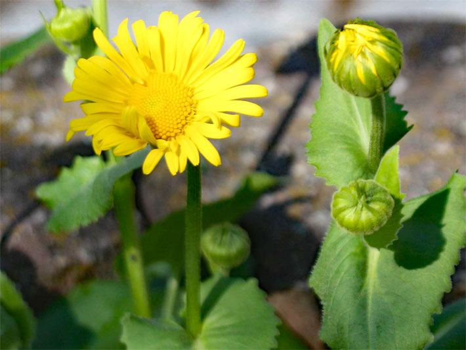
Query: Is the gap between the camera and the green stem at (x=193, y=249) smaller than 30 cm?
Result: yes
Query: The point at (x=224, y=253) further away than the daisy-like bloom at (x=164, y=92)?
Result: yes
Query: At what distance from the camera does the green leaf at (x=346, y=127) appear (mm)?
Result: 224 mm
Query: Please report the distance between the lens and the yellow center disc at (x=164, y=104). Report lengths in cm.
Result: 20.2 cm
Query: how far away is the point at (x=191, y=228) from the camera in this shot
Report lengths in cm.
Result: 21.1 cm
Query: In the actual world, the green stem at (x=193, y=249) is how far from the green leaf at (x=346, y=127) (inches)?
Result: 2.0 in
